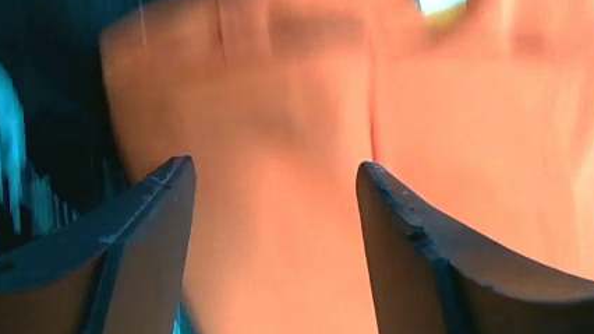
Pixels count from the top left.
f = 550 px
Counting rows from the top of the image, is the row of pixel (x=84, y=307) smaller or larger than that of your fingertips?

larger

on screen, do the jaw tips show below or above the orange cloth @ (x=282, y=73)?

below

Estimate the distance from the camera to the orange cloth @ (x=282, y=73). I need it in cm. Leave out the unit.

16.9

